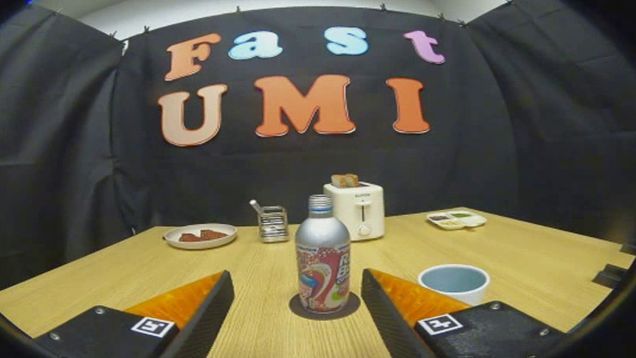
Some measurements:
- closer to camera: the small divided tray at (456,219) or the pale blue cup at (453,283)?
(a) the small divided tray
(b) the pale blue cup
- b
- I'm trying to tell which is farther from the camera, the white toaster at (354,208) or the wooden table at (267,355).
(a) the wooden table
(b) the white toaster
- b
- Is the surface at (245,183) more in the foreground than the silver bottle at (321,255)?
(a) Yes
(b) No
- b
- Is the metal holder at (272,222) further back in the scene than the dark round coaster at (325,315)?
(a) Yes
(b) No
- a
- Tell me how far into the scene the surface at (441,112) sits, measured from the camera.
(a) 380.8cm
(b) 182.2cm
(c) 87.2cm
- c
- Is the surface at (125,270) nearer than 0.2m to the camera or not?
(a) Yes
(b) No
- b
